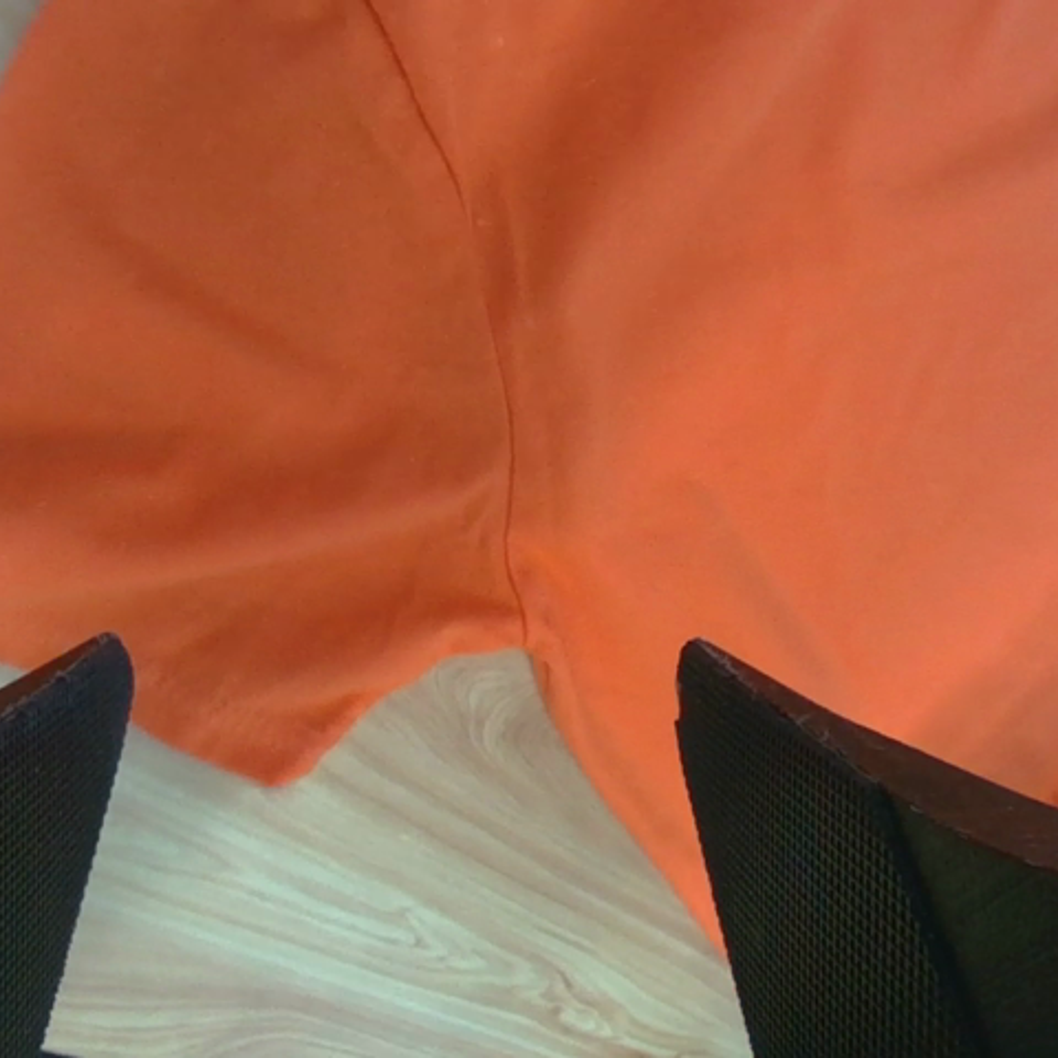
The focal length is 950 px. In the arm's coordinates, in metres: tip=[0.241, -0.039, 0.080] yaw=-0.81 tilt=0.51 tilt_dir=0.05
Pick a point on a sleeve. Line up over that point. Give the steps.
Sleeve: pixel (181, 463)
Going straight down, the gripper lands at: (273, 444)
Offset right in the image ≈ -0.022 m
Offset up in the image ≈ -0.001 m
Image right, in the arm's axes = (cos(yaw), sin(yaw)) = (cos(-0.81), sin(-0.81)) = (0.689, -0.724)
Image up, in the arm's axes = (-sin(yaw), cos(yaw)) = (0.724, 0.689)
Move = offset right × image right + offset up × image up = -0.022 × (0.689, -0.724) + (-0.001) × (0.724, 0.689) = (-0.016, 0.015) m
Target = tip + move = (0.241, -0.039) + (-0.016, 0.015) = (0.225, -0.024) m
Length of the move = √((-0.016)² + 0.015²) = 0.022 m
Lined up to begin with (within 0.02 m)? 0.022 ≥ 0.02, so no
